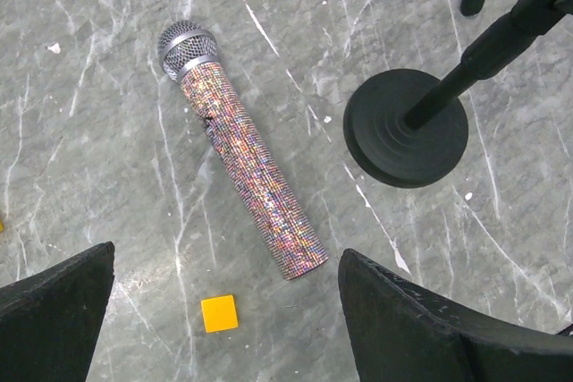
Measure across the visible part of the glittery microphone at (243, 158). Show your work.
Physical size ≈ 22.2 cm
Edges: (173, 23), (303, 273)
Apparent size = sqrt((303 - 173)^2 + (273 - 23)^2) = 282 px
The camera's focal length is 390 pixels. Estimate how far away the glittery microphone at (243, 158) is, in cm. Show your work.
Distance from the camera = focal length * physical size / apparent size = 390 * 22.2 / 282 = 30.7 cm
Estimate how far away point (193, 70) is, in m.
0.31
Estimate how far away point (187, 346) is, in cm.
30.9
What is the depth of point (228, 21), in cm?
36.5
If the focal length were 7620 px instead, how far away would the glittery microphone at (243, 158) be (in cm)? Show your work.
Distance from the camera = focal length * physical size / apparent size = 7620 * 22.2 / 282 = 599.9 cm
